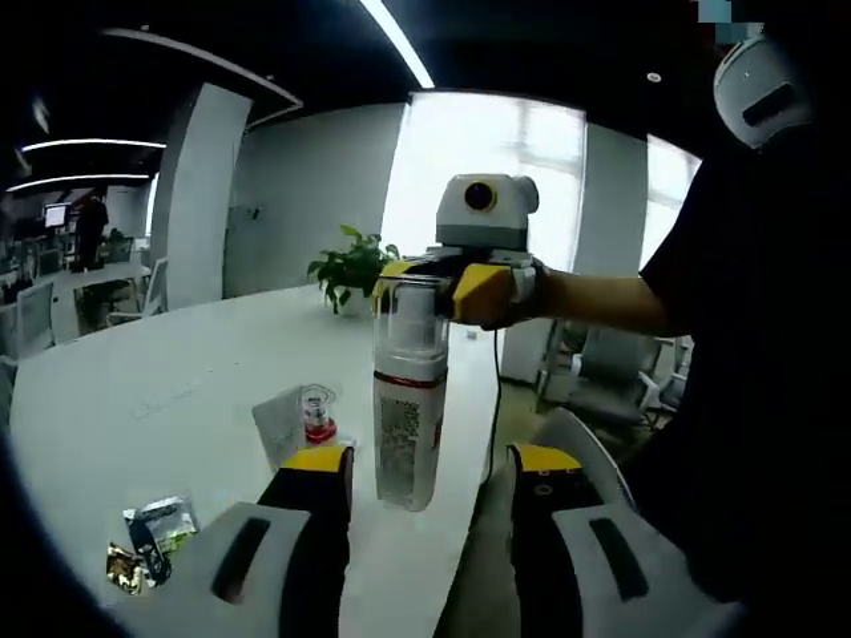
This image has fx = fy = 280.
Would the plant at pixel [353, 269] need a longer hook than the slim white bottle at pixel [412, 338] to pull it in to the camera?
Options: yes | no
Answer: yes
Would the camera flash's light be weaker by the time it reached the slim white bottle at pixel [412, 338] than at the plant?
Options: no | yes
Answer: no
